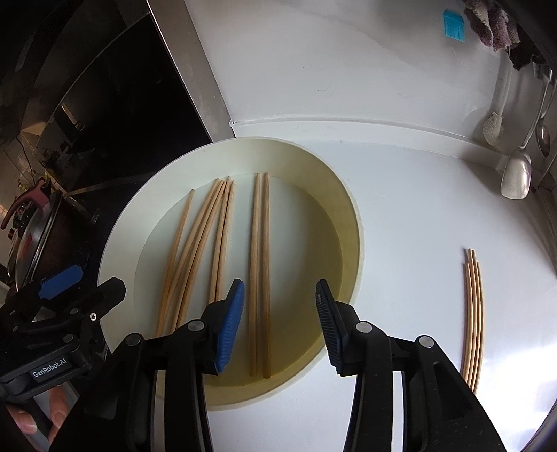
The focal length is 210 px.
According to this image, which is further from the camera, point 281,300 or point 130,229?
point 130,229

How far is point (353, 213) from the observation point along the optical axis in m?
0.16

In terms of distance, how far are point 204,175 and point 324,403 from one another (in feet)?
1.04

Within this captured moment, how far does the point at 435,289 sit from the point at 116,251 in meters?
0.39

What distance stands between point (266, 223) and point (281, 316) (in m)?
0.10

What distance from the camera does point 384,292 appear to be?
20.2cm

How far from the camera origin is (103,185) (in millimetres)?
457

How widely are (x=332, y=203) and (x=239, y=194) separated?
4.87 inches

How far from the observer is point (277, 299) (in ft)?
0.65

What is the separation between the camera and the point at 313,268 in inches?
8.11

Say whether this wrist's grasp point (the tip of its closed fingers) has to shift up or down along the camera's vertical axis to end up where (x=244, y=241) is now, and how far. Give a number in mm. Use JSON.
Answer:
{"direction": "up", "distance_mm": 31}

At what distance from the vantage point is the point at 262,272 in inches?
8.41

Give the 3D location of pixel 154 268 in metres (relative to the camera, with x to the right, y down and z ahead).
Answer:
(-0.162, 0.041, 0.242)

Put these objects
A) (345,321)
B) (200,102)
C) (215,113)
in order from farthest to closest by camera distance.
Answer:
(215,113) → (200,102) → (345,321)

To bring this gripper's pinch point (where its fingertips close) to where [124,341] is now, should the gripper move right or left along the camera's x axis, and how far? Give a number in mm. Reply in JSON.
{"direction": "left", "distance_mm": 63}

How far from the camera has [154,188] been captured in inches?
10.15

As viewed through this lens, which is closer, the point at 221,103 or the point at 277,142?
the point at 277,142

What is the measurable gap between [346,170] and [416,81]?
0.19 m

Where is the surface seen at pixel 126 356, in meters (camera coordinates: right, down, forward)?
(-0.056, 0.044, 0.055)

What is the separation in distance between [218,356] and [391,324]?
0.18 metres

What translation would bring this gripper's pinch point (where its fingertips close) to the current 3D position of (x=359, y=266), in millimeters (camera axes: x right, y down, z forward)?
(54, -16, 10)

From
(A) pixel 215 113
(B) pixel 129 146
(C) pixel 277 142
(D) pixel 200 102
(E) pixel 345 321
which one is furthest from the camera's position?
(B) pixel 129 146

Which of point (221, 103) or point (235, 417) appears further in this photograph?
point (221, 103)

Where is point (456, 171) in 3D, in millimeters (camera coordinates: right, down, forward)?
(299, -112, 258)

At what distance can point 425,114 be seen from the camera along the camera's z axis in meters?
0.25

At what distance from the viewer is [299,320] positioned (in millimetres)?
183

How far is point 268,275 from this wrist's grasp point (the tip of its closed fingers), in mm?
80
